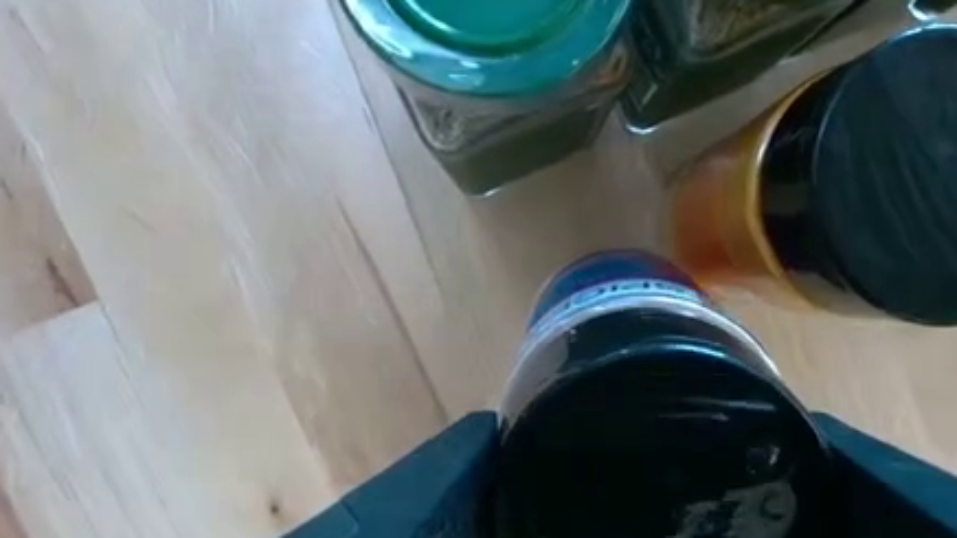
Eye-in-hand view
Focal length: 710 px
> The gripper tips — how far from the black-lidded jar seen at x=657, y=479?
about 2.2 cm
